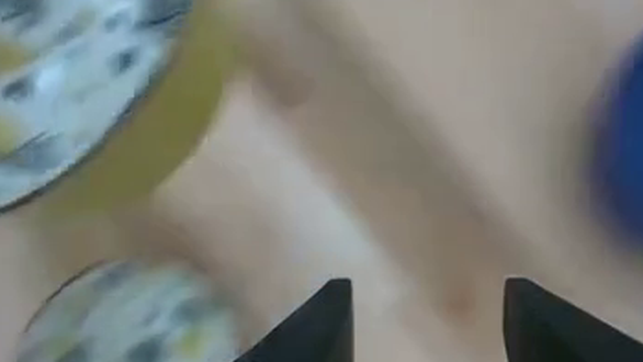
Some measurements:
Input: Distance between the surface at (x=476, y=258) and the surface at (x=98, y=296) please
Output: approximately 23.9 centimetres
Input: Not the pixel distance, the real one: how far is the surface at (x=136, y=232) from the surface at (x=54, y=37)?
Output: approximately 20.6 centimetres
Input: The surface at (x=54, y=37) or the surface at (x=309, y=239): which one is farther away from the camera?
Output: the surface at (x=309, y=239)
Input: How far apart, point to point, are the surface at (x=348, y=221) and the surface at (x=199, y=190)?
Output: approximately 10.2 centimetres
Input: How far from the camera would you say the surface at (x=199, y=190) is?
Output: approximately 41.0 centimetres
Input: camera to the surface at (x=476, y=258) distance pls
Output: approximately 40.0 centimetres
